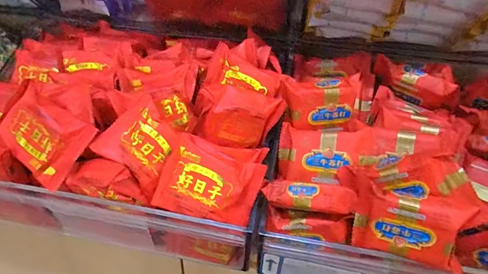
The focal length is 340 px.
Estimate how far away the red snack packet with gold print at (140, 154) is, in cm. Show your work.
Opposite edges: (90, 144), (151, 199)
Physical span ≈ 7.0 cm
Span in the image = √((151 − 90)² + (199 − 144)²) = 82 px
Distance from the camera = focal length × physical span ÷ span in the image = 340 × 7.0 ÷ 82 = 29.0 cm
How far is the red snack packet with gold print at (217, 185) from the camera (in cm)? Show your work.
Opposite edges: (162, 167), (261, 188)
Physical span ≈ 8.4 cm
Span in the image = √((261 − 162)² + (188 − 167)²) = 101 px
Distance from the camera = focal length × physical span ÷ span in the image = 340 × 8.4 ÷ 101 = 28.3 cm
